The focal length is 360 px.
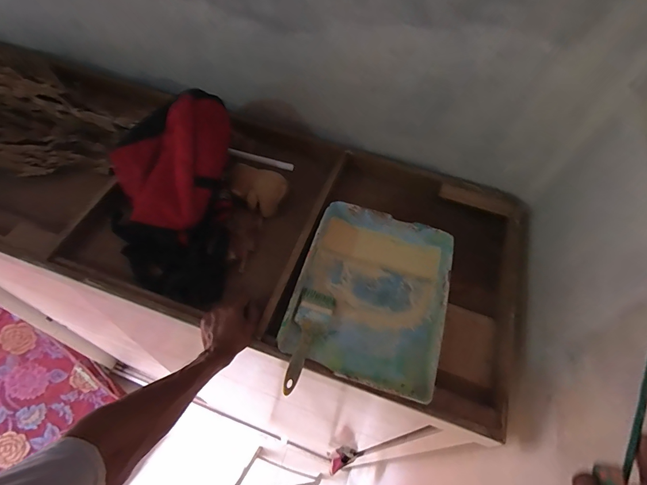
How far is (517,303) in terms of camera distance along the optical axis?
2.389 feet

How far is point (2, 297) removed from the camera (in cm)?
157.6

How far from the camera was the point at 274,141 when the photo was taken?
104.3cm

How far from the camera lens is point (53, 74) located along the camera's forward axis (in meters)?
0.999

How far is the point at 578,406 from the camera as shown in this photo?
504 millimetres

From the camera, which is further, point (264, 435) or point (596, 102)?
point (264, 435)

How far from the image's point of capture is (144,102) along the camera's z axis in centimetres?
100.2

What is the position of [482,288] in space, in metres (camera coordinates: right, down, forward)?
(0.347, 0.101, 0.788)

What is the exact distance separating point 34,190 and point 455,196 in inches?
39.20

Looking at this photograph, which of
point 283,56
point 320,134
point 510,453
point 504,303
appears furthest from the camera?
point 320,134

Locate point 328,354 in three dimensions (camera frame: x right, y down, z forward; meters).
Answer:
(0.008, 0.199, 0.640)

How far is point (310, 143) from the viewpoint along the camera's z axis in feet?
3.372

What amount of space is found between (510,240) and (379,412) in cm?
163.7

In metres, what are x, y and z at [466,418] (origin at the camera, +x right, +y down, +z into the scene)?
(0.232, 0.284, 0.585)

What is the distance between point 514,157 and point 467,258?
25.4cm

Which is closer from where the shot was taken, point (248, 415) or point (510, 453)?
point (510, 453)

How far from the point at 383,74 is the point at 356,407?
1.935m

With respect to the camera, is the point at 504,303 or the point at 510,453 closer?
the point at 510,453

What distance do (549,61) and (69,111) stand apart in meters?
1.071

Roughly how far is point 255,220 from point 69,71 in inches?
29.11

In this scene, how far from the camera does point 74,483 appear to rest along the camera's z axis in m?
0.314

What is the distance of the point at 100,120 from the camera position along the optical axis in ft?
2.915

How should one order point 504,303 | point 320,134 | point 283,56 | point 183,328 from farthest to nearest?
point 183,328
point 320,134
point 283,56
point 504,303
